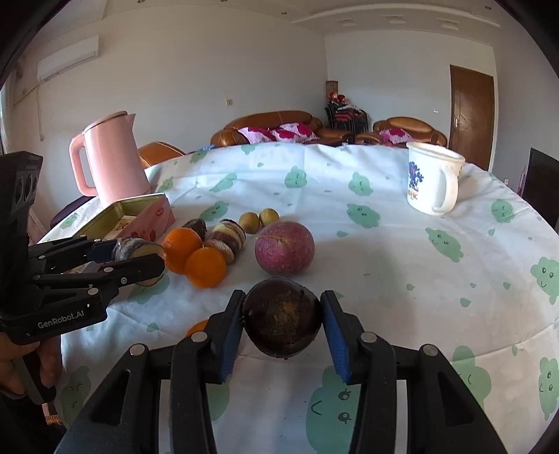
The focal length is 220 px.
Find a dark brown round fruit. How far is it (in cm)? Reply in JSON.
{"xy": [282, 323], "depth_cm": 9.6}
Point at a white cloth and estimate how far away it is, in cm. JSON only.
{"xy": [384, 244], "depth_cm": 21.8}
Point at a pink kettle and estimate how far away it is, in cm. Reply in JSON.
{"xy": [110, 157], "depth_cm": 32.9}
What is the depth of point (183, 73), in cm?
186.7
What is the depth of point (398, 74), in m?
2.622
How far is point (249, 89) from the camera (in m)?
2.614
